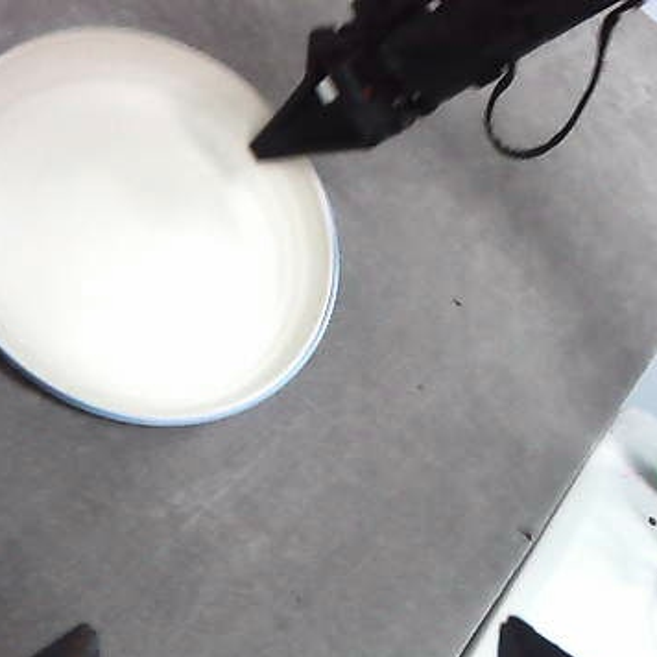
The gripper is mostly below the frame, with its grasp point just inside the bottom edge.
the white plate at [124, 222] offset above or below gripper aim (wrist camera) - up 2.3 cm
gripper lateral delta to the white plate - left 10.1 cm
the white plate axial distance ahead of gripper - 38.0 cm
